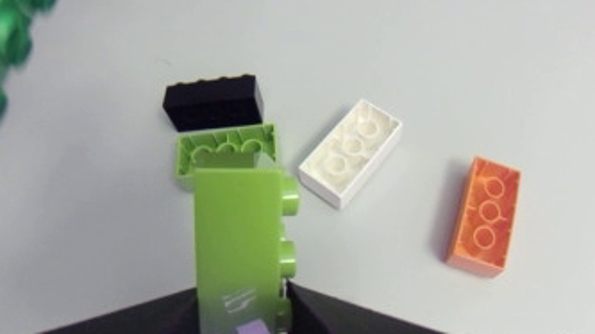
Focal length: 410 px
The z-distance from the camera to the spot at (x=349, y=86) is 28.8 cm.
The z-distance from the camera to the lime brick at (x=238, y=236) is 10.3 cm.
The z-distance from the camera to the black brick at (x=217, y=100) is 25.5 cm.
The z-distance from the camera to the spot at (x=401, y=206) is 23.9 cm.
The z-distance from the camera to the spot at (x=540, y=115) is 26.0 cm.
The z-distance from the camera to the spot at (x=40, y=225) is 26.0 cm.
